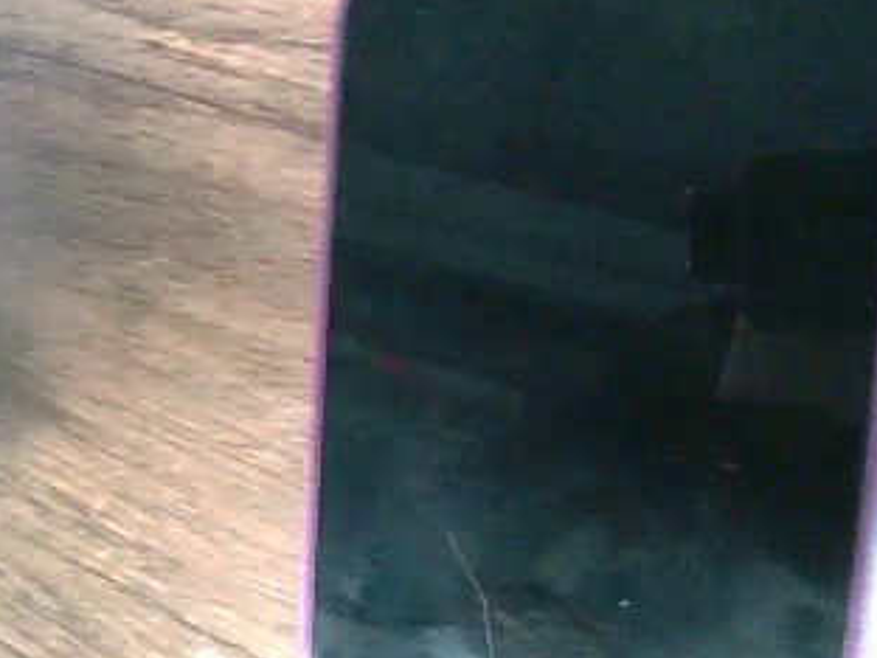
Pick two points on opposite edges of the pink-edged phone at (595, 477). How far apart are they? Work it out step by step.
Actual size ≈ 6.8 cm
Endpoints: (319, 461), (875, 495)
Apparent size = √((875 - 319)² + (495 - 461)²) = 557 px
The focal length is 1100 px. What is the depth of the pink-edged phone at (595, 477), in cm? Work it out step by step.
Distance = focal length · actual size / apparent size = 1100 · 6.8 / 557 = 13.4 cm
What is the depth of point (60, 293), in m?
0.189
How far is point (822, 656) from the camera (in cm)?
12.2
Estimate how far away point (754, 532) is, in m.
0.123
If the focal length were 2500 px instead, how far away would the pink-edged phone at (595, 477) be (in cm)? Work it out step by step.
Distance = focal length · actual size / apparent size = 2500 · 6.8 / 557 = 30.5 cm
